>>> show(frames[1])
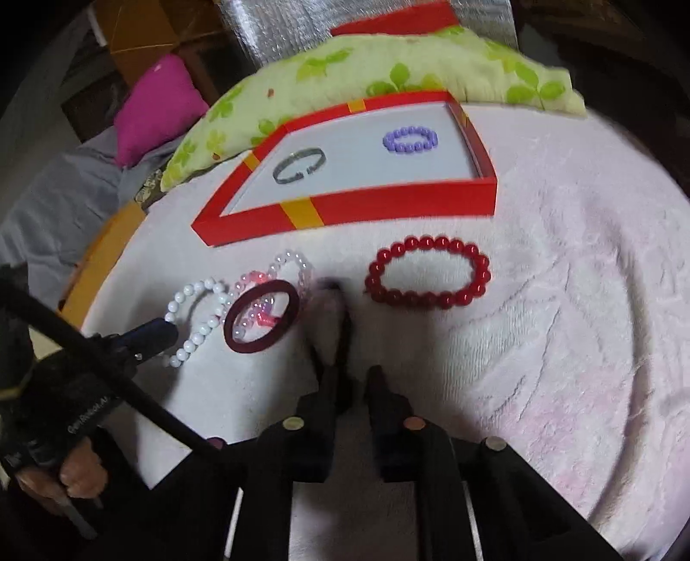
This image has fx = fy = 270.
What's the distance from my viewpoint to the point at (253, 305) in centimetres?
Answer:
17.0 cm
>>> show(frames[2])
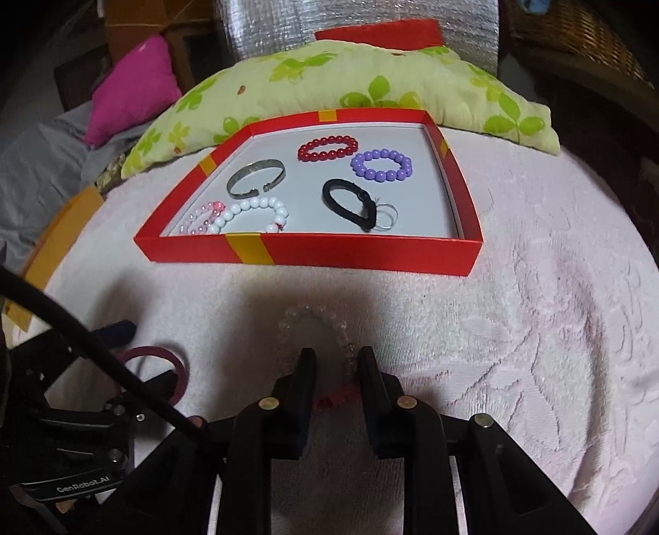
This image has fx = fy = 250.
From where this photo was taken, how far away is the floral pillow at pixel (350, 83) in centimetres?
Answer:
27.1 cm
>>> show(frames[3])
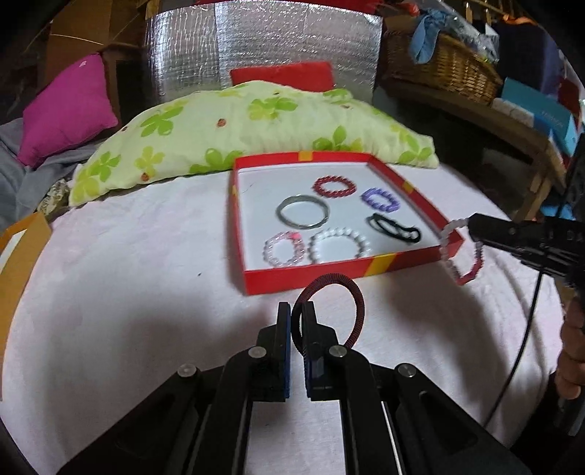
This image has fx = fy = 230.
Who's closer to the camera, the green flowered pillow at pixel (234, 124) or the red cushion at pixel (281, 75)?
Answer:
The green flowered pillow
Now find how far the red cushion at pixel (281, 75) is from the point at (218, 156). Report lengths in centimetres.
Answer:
62.5 cm
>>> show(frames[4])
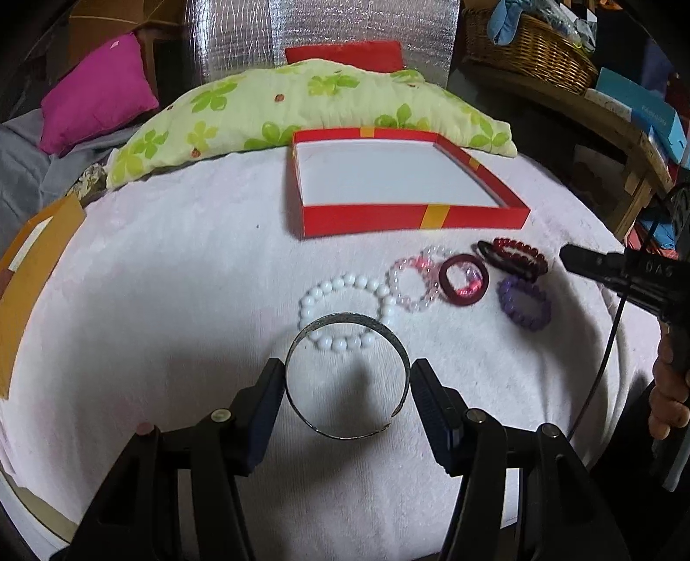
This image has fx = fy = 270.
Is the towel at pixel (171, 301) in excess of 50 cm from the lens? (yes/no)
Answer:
No
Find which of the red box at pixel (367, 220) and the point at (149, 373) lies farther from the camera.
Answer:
The red box at pixel (367, 220)
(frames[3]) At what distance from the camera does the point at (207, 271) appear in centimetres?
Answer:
21.4 cm
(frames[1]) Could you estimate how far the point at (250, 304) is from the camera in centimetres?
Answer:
17.1 cm
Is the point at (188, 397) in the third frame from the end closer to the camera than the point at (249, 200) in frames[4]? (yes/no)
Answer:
Yes
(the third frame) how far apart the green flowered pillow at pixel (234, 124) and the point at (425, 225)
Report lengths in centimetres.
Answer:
36.1 cm
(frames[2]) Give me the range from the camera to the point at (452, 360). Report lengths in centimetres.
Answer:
11.5 cm
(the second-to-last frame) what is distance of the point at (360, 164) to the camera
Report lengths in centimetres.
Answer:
41.3 cm
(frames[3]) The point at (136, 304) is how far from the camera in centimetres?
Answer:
17.6 cm
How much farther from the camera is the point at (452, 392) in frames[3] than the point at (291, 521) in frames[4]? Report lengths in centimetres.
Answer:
2.6 cm
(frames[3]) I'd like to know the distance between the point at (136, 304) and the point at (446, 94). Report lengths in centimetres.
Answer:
90.8 cm
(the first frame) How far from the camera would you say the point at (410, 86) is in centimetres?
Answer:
28.7 cm
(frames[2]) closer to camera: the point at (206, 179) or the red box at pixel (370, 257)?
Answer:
The red box at pixel (370, 257)
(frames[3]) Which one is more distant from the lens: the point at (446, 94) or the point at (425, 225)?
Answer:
The point at (446, 94)
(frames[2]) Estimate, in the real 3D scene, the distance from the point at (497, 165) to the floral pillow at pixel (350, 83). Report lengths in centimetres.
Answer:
23.0 cm
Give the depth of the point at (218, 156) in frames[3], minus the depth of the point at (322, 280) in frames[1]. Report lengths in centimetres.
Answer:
18.9 cm
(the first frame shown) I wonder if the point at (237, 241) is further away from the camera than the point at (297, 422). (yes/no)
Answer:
Yes
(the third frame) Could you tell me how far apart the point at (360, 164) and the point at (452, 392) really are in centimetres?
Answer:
41.1 cm
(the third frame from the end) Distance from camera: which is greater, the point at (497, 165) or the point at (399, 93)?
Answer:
The point at (399, 93)
